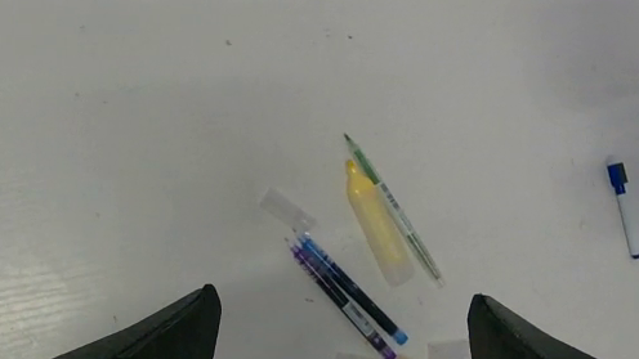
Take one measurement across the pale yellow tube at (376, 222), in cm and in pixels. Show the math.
Real size ≈ 10.4 cm
Edge pixels: (349, 161), (404, 282)
Size in the image = √((404 - 349)² + (282 - 161)²) = 133 px
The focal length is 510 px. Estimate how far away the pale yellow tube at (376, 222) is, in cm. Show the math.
Depth = focal length · real size / size in the image = 510 · 10.4 / 133 = 39.9 cm
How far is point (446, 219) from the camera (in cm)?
43.0
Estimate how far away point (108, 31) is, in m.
0.323
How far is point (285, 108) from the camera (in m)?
0.374
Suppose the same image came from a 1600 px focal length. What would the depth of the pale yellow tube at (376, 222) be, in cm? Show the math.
Depth = focal length · real size / size in the image = 1600 · 10.4 / 133 = 125.1 cm
